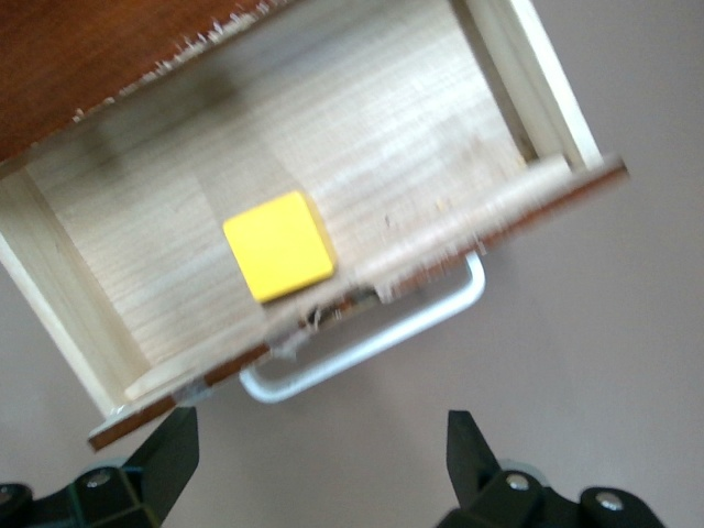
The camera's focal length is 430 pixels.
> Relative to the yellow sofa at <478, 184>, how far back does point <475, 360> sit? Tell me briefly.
I can't tell, because I don't see any yellow sofa.
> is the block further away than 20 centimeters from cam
Yes
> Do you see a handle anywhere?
Yes
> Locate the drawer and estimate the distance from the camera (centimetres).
<385, 132>, 27.7 centimeters
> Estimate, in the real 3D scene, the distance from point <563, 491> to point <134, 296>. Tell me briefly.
Point <134, 296> lies at a distance from point <563, 491> of about 43.5 centimeters.
